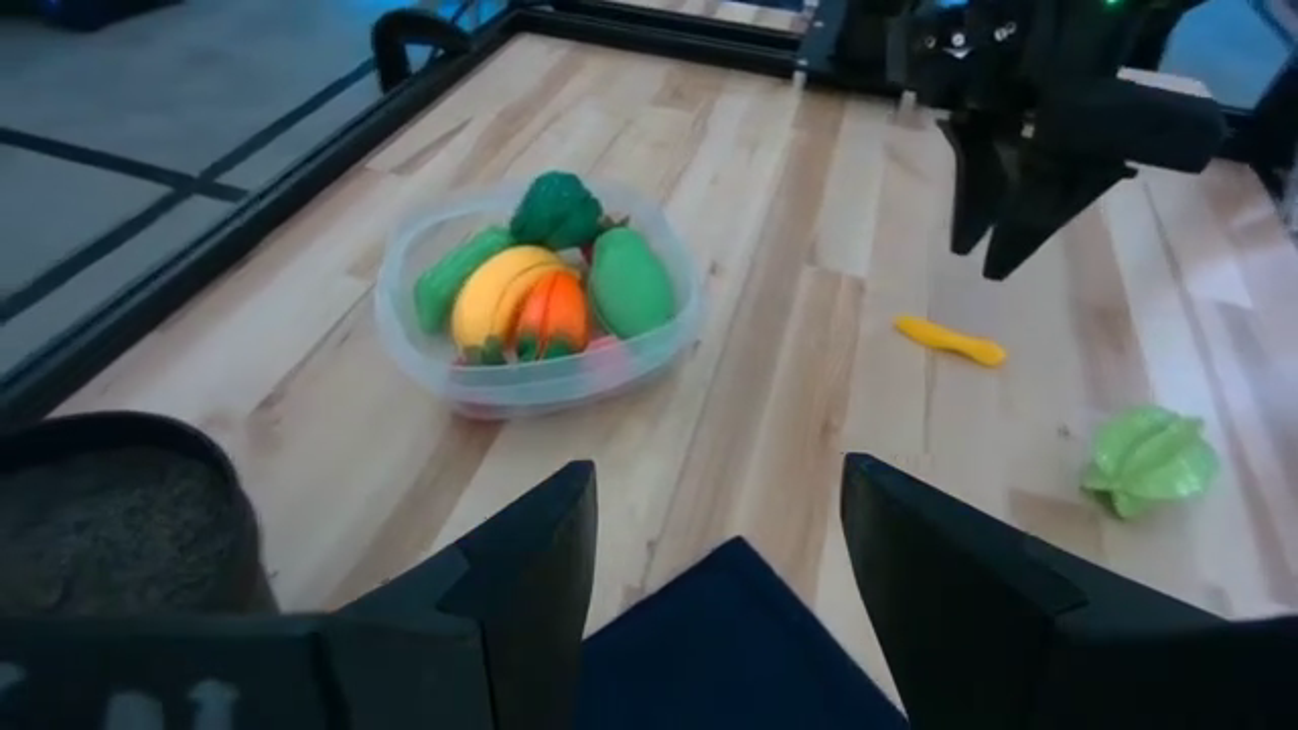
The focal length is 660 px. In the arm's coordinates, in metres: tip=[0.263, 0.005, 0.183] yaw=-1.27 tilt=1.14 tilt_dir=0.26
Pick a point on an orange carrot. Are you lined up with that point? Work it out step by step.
Orange carrot: at (556, 315)
Where the gripper would land if lowered vertically: below the image
Gap right in the image: about -0.052 m
Gap up in the image: about 0.209 m
Image right, in the arm's axes = (cos(yaw), sin(yaw)) = (cos(-1.27), sin(-1.27)) = (0.296, -0.955)
Image up, in the arm's axes = (-sin(yaw), cos(yaw)) = (0.955, 0.296)
Move = gap right * image right + gap up * image up = -0.052 * (0.296, -0.955) + 0.209 * (0.955, 0.296) = (0.184, 0.112) m
Goal = tip + move = (0.263, 0.005) + (0.184, 0.112) = (0.447, 0.117) m
Distance to move = sqrt(0.184^2 + 0.112^2) = 0.215 m
Lined up (within 0.02 m)? 0.215 >= 0.02, so no
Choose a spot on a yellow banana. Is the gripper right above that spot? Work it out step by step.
Yellow banana: at (508, 290)
Where the gripper would land if lowered vertically: below the image
Gap right in the image: about -0.081 m
Gap up in the image: about 0.234 m
Image right, in the arm's axes = (cos(yaw), sin(yaw)) = (cos(-1.27), sin(-1.27)) = (0.296, -0.955)
Image up, in the arm's axes = (-sin(yaw), cos(yaw)) = (0.955, 0.296)
Move = gap right * image right + gap up * image up = -0.081 * (0.296, -0.955) + 0.234 * (0.955, 0.296) = (0.199, 0.147) m
Goal = tip + move = (0.263, 0.005) + (0.199, 0.147) = (0.462, 0.152) m
Distance to move = sqrt(0.199^2 + 0.147^2) = 0.247 m
Lined up (within 0.02 m)? 0.247 >= 0.02, so no
